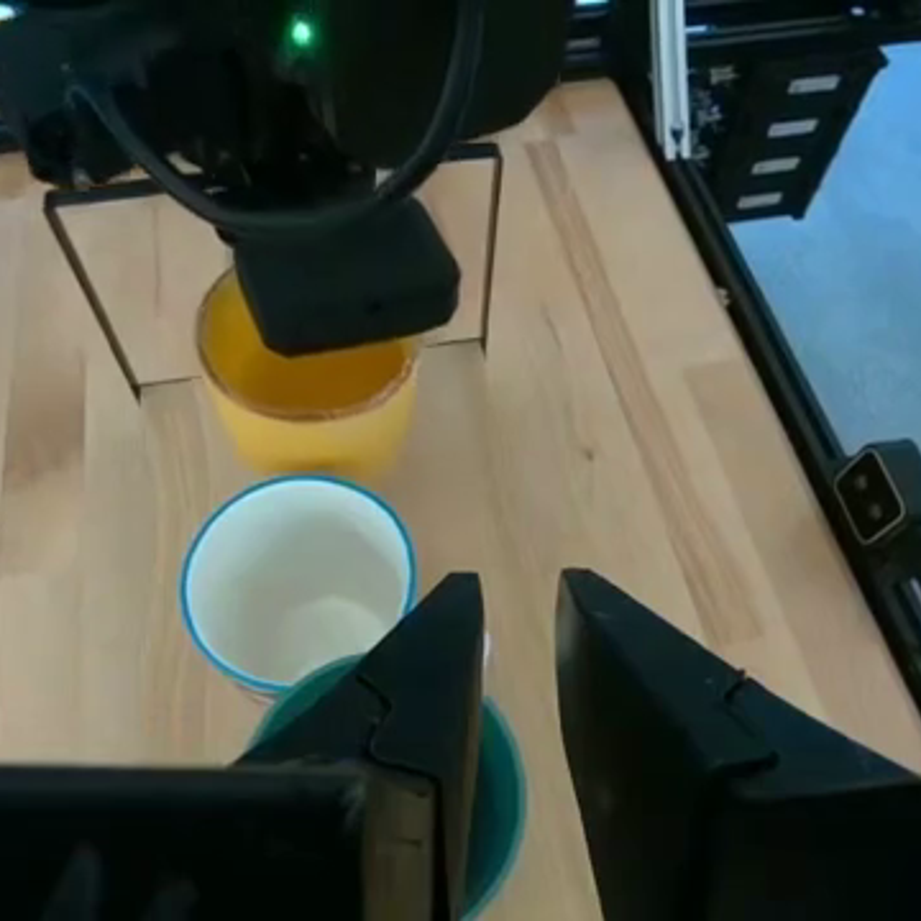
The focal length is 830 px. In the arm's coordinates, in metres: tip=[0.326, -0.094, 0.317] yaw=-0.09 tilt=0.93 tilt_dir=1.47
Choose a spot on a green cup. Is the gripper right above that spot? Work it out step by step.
Green cup: pixel (502, 781)
Spot straight below the gripper: (462, 898)
Gap right in the image ≈ 0.009 m
Gap up in the image ≈ 0.016 m
Image right, in the arm's axes = (cos(yaw), sin(yaw)) = (cos(-0.09), sin(-0.09)) = (0.996, -0.090)
Image up, in the arm's axes = (-sin(yaw), cos(yaw)) = (0.090, 0.996)
Move = gap right × image right + gap up × image up = 0.009 × (0.996, -0.090) + 0.016 × (0.090, 0.996) = (0.010, 0.015) m
New position = tip + move = (0.326, -0.094) + (0.010, 0.015) = (0.336, -0.079) m
Distance to move = √(0.010² + 0.015²) = 0.018 m
Lined up (within 0.02 m)? 0.018 < 0.02, so yes
